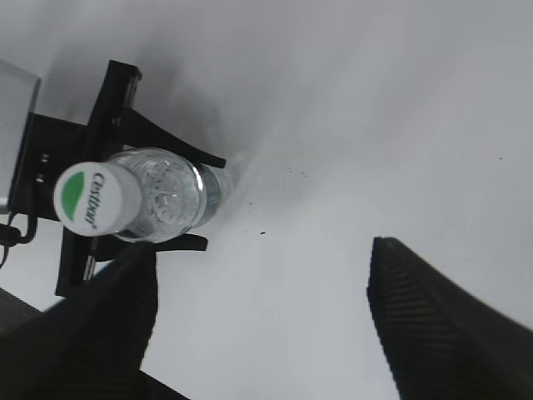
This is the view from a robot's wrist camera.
1. The cap: left or right of the hand?
left
2. how far in front of the tool tip is the cap, along the approach
Answer in mm.
53
